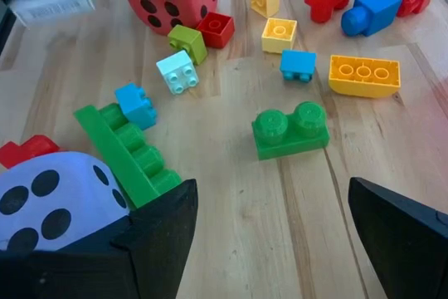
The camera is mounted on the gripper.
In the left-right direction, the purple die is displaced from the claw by 13.1 cm to the left.
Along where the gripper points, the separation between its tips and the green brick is 12.2 cm.
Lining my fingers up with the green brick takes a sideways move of 1.9 cm to the right.
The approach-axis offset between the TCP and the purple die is 3.8 cm.
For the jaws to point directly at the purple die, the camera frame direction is down.
